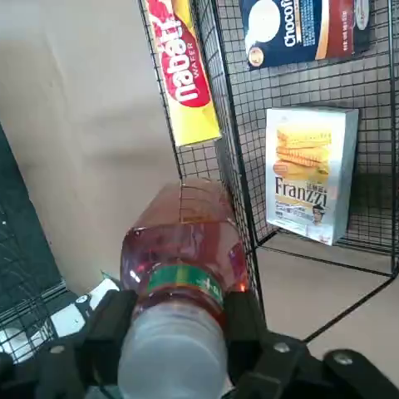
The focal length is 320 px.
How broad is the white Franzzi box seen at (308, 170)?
Roughly 104 millimeters
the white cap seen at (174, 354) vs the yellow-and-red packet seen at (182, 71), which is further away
The yellow-and-red packet
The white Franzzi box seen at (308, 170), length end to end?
Roughly 158 millimeters
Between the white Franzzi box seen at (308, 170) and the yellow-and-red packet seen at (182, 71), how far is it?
Roughly 209 millimeters
